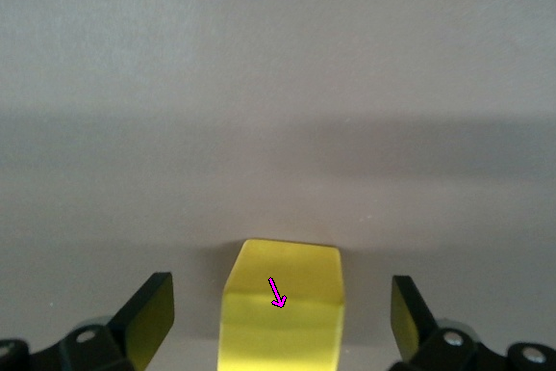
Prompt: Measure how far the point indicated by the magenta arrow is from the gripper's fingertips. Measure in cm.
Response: 1.7 cm

